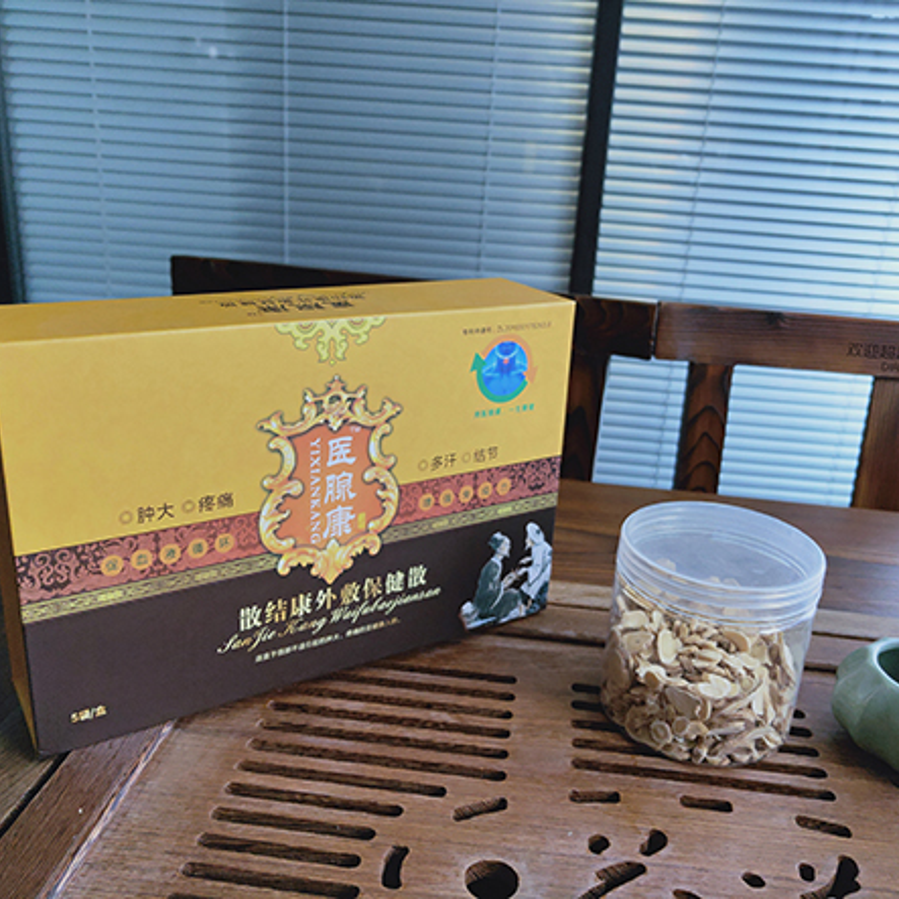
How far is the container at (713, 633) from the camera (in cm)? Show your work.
Endpoints: (713, 503), (715, 766)
True span ≈ 12.5 cm
Span in pixels = √((715 − 713)² + (766 − 503)²) = 263 px
Focal length ≈ 800 px
Distance from the camera = focal length × true span / span in pixels = 800 × 12.5 / 263 = 38.0 cm
